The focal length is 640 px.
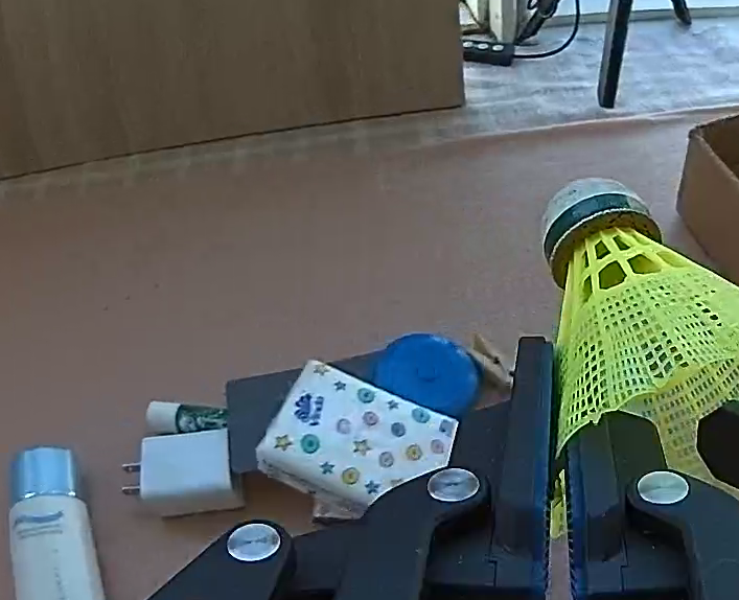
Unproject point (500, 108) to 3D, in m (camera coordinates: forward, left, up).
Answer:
(0.486, -0.101, 0.152)

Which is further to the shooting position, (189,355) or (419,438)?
(189,355)

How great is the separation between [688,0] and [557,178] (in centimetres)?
33.4

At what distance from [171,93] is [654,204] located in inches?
14.93

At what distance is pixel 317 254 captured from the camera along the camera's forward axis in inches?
15.91

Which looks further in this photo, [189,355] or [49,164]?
[49,164]

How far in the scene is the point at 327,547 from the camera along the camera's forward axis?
0.276 ft

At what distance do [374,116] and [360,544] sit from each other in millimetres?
458

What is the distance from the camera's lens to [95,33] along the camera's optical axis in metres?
0.458

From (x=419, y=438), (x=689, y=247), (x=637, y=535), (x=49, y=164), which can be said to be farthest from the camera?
(x=49, y=164)

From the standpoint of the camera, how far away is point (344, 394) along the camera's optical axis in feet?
0.929

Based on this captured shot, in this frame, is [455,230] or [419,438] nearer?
[419,438]

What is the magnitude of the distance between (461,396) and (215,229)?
220mm

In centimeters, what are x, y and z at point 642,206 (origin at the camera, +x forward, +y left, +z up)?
(13.5, -6.1, 2.1)

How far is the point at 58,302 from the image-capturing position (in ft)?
1.352

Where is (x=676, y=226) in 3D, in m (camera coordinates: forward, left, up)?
(0.367, -0.191, 0.043)

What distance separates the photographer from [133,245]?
0.440m

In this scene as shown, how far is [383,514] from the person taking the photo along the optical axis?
83mm

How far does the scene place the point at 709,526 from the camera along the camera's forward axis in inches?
2.70

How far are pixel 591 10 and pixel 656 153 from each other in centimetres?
23.9

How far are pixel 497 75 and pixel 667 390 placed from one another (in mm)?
469

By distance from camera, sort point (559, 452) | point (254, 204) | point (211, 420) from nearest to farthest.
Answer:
point (559, 452), point (211, 420), point (254, 204)

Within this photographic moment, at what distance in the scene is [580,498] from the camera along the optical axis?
0.082 metres
